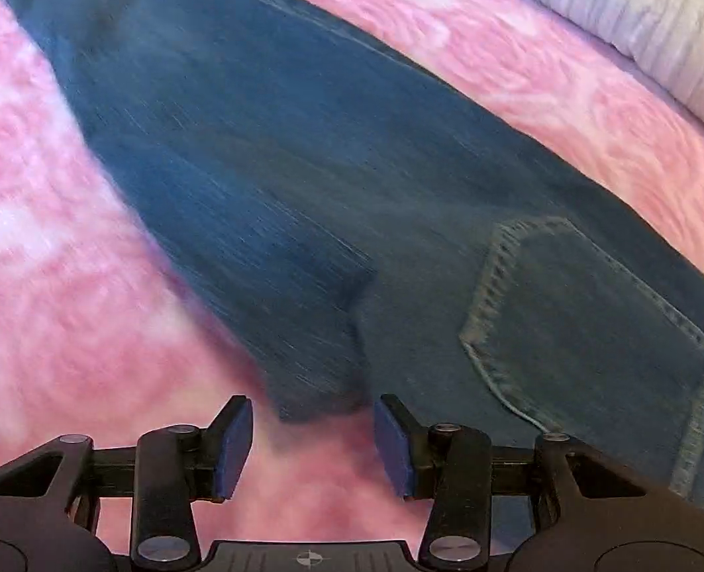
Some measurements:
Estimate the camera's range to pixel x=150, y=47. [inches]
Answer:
12.4 in.
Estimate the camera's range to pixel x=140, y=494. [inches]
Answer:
2.6 in.
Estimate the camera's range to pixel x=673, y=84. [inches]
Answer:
14.2 in.
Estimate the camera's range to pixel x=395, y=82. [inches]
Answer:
12.5 in.
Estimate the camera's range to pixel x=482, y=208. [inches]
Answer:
10.8 in.
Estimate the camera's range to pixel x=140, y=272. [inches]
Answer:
9.4 in.
